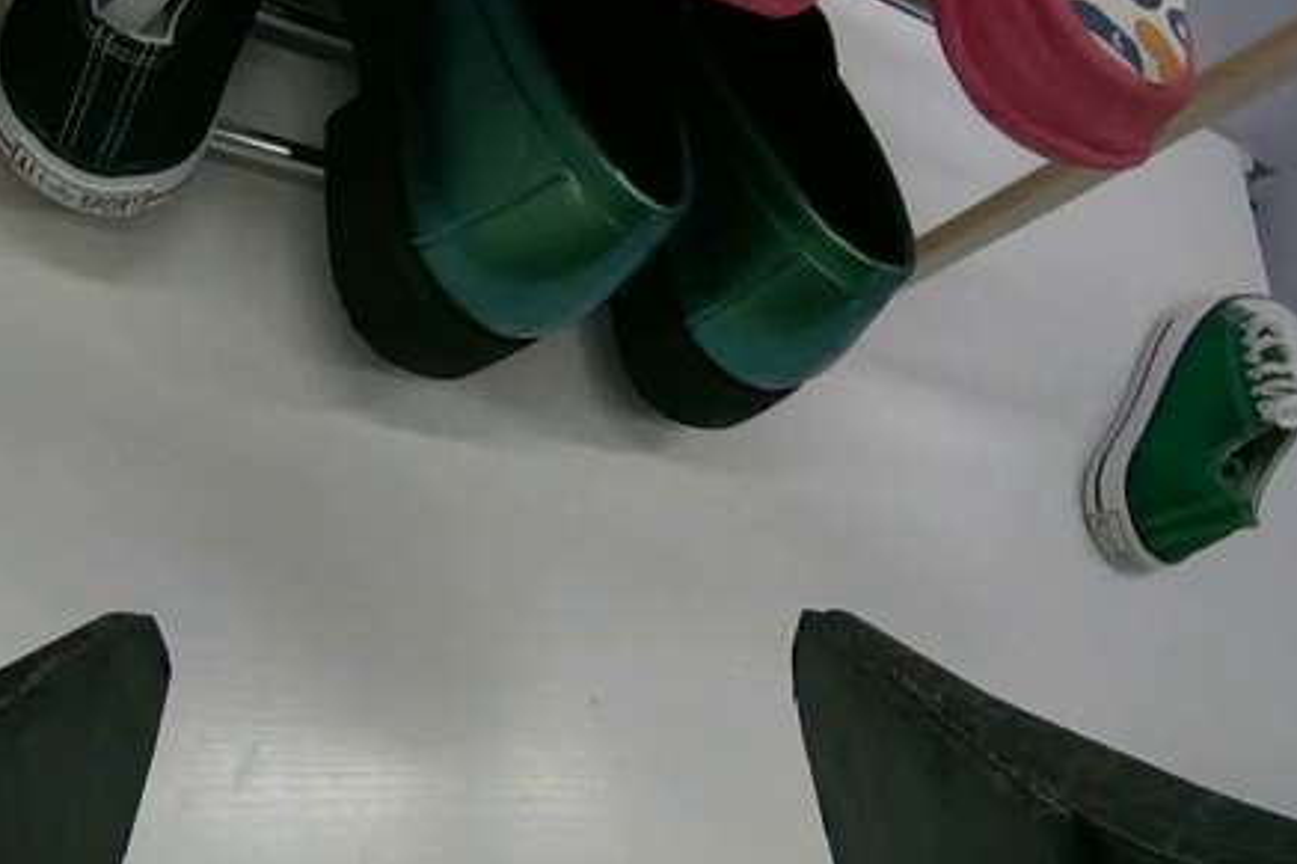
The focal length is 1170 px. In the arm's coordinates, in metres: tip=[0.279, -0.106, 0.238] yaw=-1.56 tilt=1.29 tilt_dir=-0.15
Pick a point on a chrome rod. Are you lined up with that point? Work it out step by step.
Chrome rod: at (238, 146)
Where the gripper would land if lowered straight down: (107, 808)
Gap right in the picture ~ 0.013 m
Gap up in the picture ~ 0.220 m
Picture right, in the arm's axes = (cos(yaw), sin(yaw)) = (cos(-1.56), sin(-1.56)) = (0.011, -1.000)
Picture up, in the arm's axes = (-sin(yaw), cos(yaw)) = (1.000, 0.011)
Move = gap right * picture right + gap up * picture up = 0.013 * (0.011, -1.000) + 0.220 * (1.000, 0.011) = (0.220, -0.011) m
Target = tip + move = (0.279, -0.106) + (0.220, -0.011) = (0.499, -0.117) m
Length of the move = sqrt(0.220**2 + (-0.011)**2) = 0.220 m
Lined up (within 0.02 m)? 0.220 >= 0.02, so no
